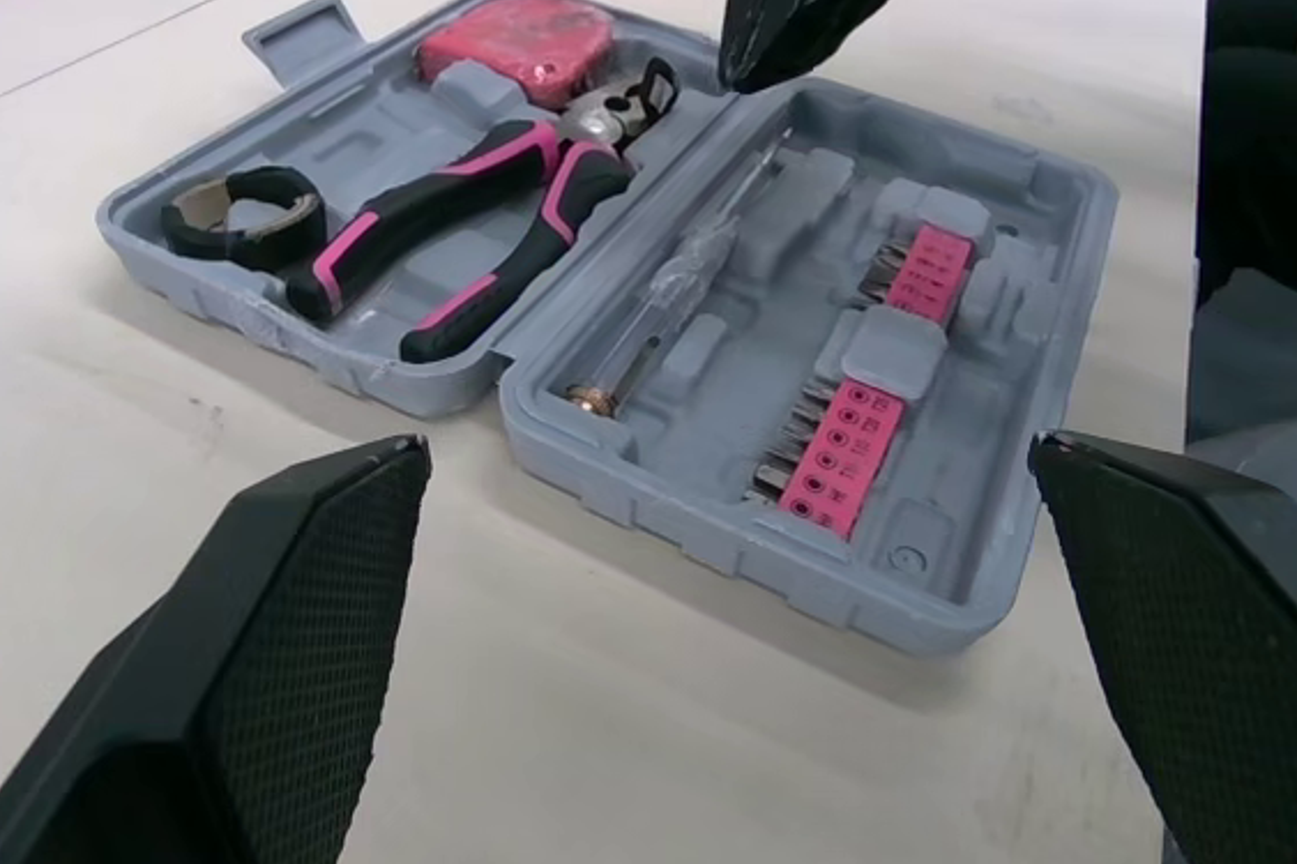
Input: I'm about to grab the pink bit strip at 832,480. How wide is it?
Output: around 0.016 m
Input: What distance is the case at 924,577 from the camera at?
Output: around 0.191 m
